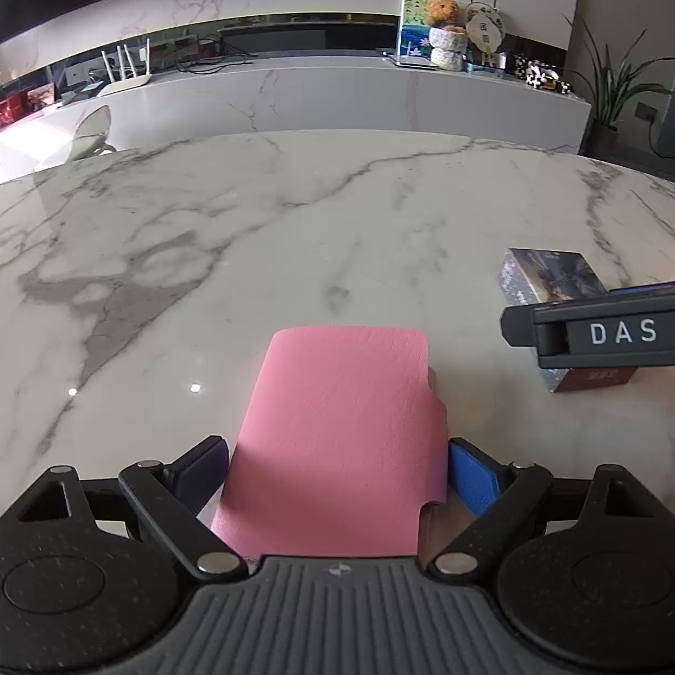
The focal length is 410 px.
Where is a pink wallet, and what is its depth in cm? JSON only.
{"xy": [341, 455], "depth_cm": 13.2}
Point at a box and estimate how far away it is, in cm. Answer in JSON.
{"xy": [531, 276], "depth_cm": 20.5}
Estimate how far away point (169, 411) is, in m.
0.175
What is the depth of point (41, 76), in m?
1.092
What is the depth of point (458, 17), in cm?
109.7
